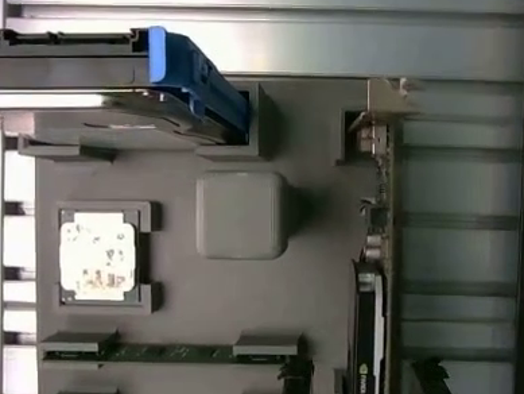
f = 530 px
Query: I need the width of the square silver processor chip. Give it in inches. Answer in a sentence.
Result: To grasp the square silver processor chip, the gripper must open about 1.7 inches.
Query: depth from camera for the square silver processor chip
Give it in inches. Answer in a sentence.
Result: Along the camera's viewing axis, the square silver processor chip is 11.8 inches out.
